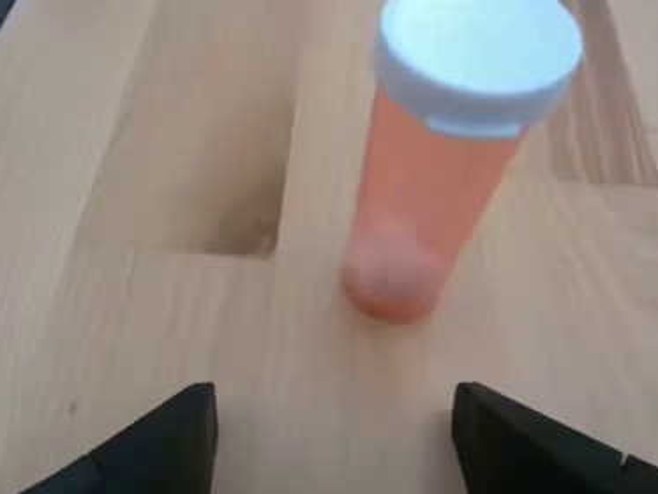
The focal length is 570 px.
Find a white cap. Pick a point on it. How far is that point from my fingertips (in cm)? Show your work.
Where the fingertips would meet: pixel (334, 403), depth ≈ 10.9 cm
White cap: pixel (477, 41), depth ≈ 7.4 cm
Forward = object depth - fingertip depth = 7.4 - 10.9 = -3.5 cm
Right of the fingertips ≈ 1.5 cm
Down from the fingertips ≈ -5.3 cm
Total distance = √(forward² + right² + down²) = √((-3.5)² + 1.5² + (-5.3)²) = 6.5 cm
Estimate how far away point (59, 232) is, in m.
0.13
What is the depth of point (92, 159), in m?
0.14
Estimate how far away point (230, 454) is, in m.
0.11
